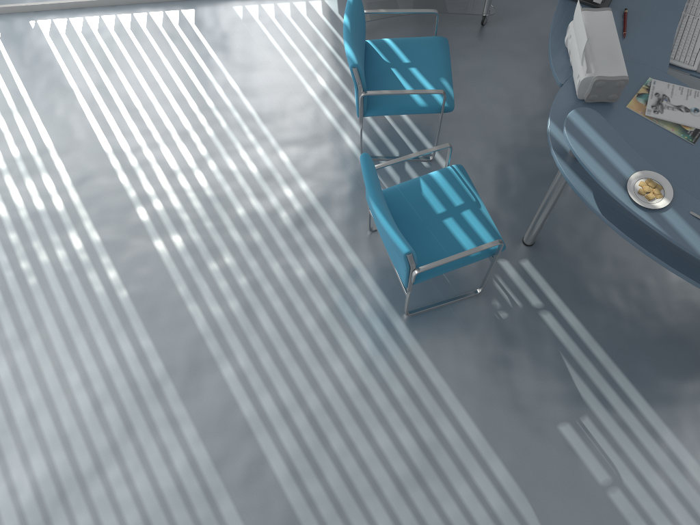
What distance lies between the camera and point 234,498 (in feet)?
8.47

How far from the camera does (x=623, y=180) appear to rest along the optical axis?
2171mm

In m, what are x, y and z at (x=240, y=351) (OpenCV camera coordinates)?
(-0.52, 0.42, 2.86)

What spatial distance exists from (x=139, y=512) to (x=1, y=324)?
1.16 meters

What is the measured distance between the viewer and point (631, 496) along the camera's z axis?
256 centimetres

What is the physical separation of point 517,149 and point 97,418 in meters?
2.52

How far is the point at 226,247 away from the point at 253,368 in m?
0.66

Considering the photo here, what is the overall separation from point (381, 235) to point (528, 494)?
1267 millimetres

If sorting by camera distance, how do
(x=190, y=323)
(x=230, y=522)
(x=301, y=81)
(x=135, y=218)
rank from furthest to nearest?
(x=301, y=81)
(x=135, y=218)
(x=190, y=323)
(x=230, y=522)

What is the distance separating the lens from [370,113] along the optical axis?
9.79ft

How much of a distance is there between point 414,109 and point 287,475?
1802 mm

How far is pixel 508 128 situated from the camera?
11.1 feet

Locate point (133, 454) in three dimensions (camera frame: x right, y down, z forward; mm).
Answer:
(-951, 846, 2665)

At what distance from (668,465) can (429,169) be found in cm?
180

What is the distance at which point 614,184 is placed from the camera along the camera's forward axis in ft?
7.11

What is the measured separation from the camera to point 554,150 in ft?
7.88

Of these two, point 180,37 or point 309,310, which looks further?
point 180,37

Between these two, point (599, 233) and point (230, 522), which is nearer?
point (230, 522)

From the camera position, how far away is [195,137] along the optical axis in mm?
3395

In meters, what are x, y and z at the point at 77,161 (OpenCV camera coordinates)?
(-1.50, -0.56, 3.34)

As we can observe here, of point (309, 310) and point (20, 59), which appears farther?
point (20, 59)

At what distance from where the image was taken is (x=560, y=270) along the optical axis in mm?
3009

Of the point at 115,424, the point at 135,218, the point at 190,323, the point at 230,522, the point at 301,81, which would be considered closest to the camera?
the point at 230,522
